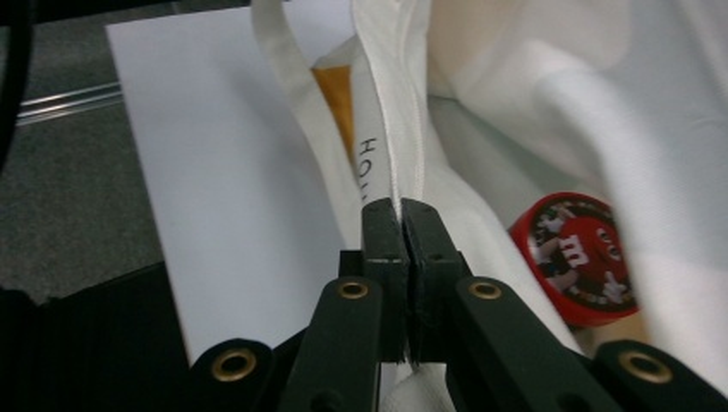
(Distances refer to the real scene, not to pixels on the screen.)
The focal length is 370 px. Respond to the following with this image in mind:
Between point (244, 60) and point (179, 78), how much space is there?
5.4 centimetres

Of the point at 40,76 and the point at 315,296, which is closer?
the point at 315,296

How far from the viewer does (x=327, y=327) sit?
6.3 cm

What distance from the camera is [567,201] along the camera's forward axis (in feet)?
0.609

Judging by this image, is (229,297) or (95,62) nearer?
(229,297)

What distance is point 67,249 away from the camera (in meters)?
0.855

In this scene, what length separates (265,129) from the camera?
0.284m

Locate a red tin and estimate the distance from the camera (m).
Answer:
(577, 258), 0.168 m

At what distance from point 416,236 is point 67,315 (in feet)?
1.117

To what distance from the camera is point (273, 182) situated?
26.2cm

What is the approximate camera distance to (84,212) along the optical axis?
90.5 centimetres

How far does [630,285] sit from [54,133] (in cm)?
129.3

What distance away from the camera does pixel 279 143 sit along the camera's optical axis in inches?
10.98

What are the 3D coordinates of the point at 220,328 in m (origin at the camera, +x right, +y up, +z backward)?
(-0.080, -0.069, -0.210)

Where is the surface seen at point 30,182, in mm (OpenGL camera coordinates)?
(-831, 60, -924)

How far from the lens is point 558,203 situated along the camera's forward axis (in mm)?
185

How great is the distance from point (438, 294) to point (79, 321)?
1.107 ft

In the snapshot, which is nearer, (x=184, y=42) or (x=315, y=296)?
(x=315, y=296)
